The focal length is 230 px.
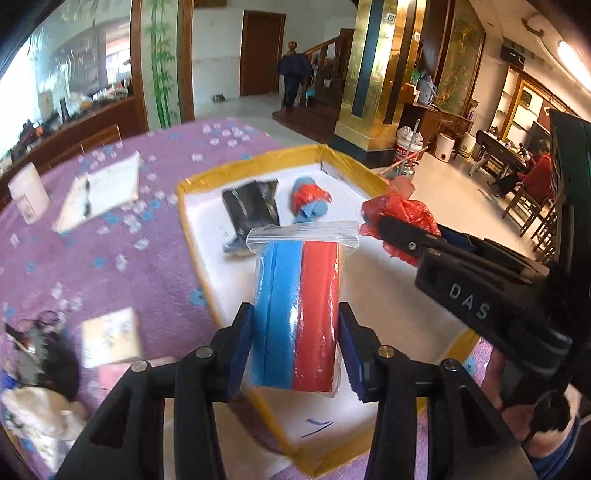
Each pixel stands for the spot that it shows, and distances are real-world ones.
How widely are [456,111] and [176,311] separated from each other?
4.613m

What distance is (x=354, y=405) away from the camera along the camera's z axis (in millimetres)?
138

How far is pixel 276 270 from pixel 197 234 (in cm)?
16.5

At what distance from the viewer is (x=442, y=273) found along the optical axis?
0.259 ft

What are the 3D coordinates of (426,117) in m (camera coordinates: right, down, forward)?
(1.424, -1.426, 1.852)

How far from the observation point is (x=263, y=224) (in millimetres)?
202

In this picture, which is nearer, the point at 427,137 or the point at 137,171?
the point at 137,171

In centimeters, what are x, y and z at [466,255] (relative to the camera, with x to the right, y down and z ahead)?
(8.4, 0.3, 8.9)

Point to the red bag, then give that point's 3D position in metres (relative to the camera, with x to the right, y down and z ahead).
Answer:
(403, 218), at (0.076, -0.022, 0.145)

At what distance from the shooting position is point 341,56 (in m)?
2.422

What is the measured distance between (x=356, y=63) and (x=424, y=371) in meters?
2.213

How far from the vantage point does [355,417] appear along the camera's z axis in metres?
0.132

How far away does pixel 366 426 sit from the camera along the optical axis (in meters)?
0.126

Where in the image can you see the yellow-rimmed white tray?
[192,222]

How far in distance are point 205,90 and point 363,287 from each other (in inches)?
185.79

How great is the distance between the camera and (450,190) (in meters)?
2.082

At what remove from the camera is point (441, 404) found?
50mm

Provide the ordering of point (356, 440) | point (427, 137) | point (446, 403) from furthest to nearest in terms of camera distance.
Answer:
point (427, 137) → point (356, 440) → point (446, 403)

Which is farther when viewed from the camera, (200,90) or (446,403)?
(200,90)
